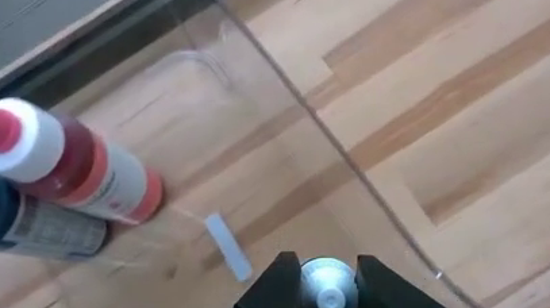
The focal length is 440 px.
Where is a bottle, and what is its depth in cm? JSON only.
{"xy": [70, 169], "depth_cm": 17.5}
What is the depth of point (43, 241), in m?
0.195
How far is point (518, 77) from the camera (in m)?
0.237
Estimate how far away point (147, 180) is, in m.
0.227
